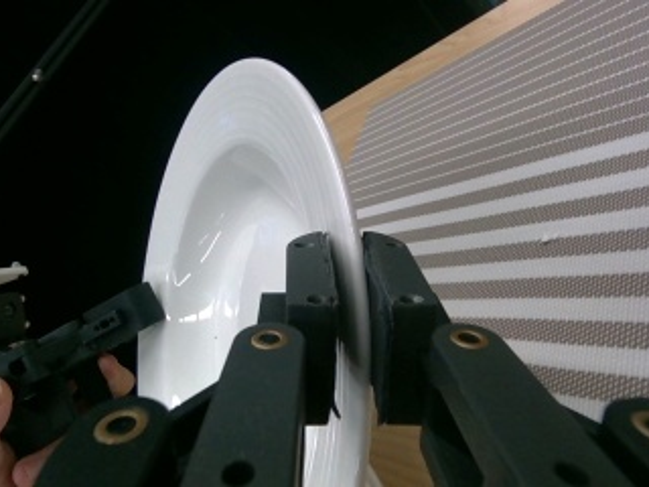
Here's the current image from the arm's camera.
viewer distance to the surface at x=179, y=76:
125 centimetres
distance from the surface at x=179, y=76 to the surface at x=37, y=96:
37 centimetres
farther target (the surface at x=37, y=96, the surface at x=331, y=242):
the surface at x=37, y=96
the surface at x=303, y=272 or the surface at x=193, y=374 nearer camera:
the surface at x=303, y=272
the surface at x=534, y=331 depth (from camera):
22 centimetres
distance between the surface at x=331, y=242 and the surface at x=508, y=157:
23 centimetres
